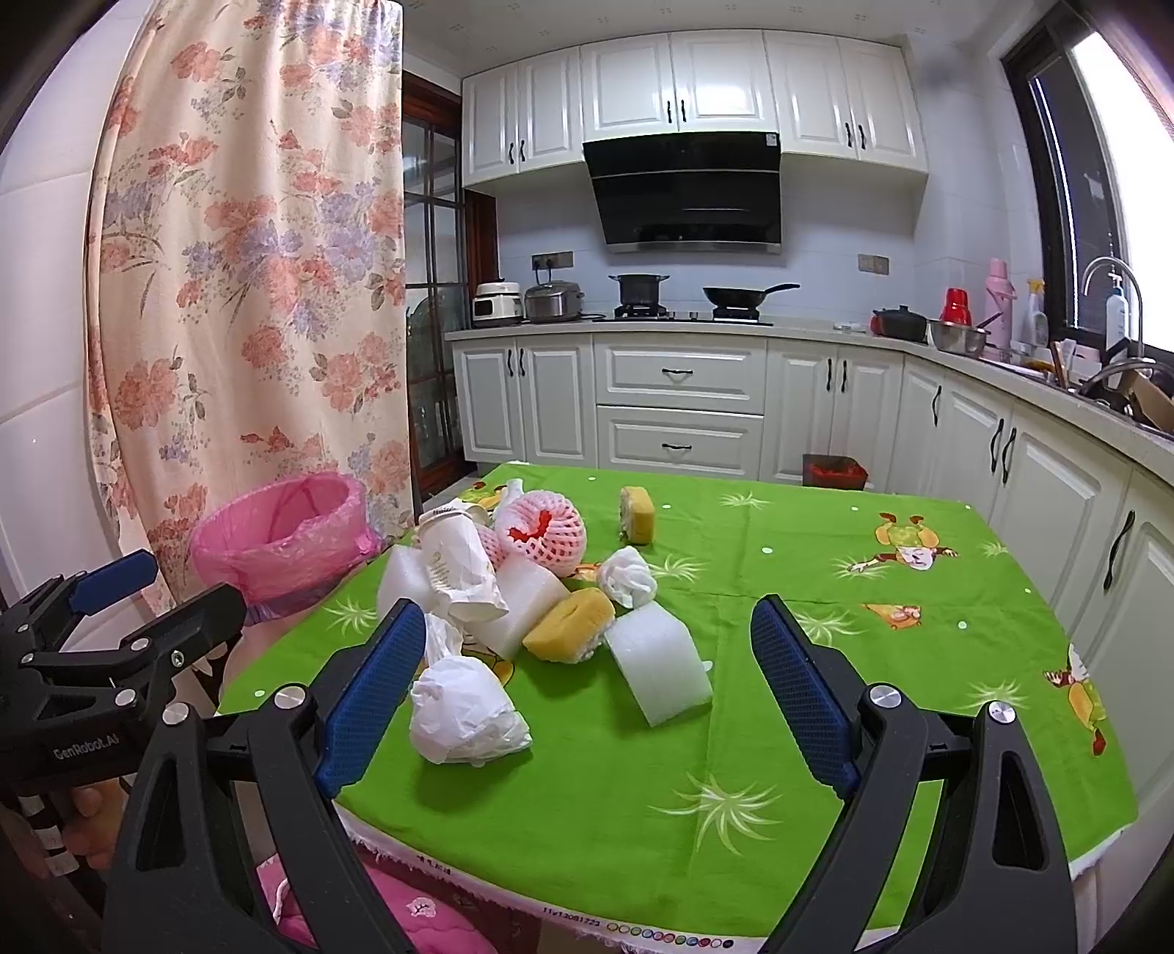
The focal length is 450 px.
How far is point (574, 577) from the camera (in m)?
0.459
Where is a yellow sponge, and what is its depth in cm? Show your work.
Position in the image: (569, 634)
Edge pixels: (544, 660), (605, 595)
Size in pixels = sqrt((605 - 544)**2 + (660 - 595)**2) = 89 px
True size ~ 7.0 cm
Distance = focal length * true size / size in pixels = 450 * 7.0 / 89 = 35.4 cm
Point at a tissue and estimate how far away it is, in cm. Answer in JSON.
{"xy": [625, 577], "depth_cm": 39.8}
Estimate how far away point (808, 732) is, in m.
0.079
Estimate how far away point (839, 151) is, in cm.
135.2
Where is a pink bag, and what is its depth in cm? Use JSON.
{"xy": [291, 538], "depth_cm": 39.5}
